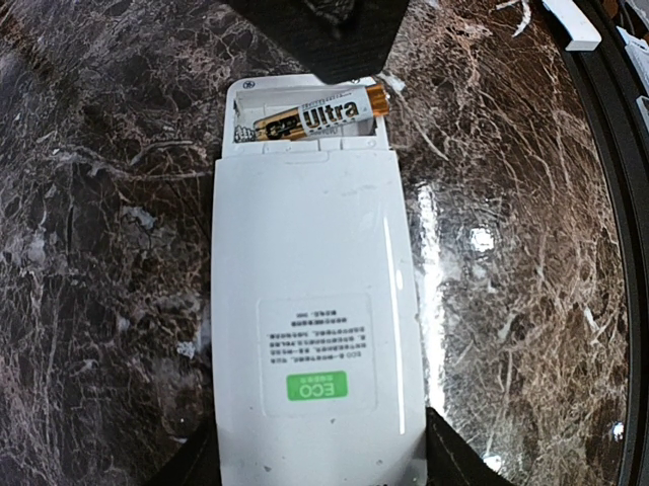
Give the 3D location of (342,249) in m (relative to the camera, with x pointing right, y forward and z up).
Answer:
(0.007, 0.090, -0.001)

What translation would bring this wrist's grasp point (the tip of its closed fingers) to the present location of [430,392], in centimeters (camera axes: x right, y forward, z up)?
(3.4, 0.8, 0.7)

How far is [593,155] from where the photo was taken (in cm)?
12.3

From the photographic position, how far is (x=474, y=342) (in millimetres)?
104

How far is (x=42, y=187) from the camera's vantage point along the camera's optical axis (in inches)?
4.46

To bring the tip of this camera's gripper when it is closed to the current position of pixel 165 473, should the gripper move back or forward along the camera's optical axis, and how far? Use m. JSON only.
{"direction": "back", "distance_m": 0.033}

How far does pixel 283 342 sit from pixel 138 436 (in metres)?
0.066

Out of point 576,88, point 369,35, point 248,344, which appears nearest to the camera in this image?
point 369,35

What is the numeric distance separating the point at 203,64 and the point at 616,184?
19.5 cm

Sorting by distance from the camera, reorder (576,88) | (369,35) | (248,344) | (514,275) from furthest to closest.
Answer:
(576,88) > (514,275) > (248,344) > (369,35)

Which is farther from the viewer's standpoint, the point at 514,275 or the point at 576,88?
the point at 576,88

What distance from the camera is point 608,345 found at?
103mm

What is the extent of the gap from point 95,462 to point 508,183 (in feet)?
0.606

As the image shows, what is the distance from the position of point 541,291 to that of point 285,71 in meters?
0.129

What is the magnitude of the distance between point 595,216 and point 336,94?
120 mm

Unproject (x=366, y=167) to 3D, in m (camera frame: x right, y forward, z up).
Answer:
(0.015, 0.098, 0.022)

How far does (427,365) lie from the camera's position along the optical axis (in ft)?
0.335

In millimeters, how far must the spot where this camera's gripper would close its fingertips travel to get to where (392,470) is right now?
25

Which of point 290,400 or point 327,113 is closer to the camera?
point 290,400

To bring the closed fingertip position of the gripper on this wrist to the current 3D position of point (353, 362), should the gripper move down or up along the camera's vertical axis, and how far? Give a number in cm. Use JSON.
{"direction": "up", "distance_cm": 2.5}

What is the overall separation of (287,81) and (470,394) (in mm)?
122

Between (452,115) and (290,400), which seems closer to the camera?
(290,400)

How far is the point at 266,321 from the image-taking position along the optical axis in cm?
8.5

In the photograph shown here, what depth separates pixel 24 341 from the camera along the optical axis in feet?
0.324

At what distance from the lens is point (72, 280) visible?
0.345 ft

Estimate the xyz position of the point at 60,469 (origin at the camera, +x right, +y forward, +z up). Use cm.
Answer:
(-9.7, 8.8, -8.6)

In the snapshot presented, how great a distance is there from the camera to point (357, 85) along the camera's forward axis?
101 millimetres
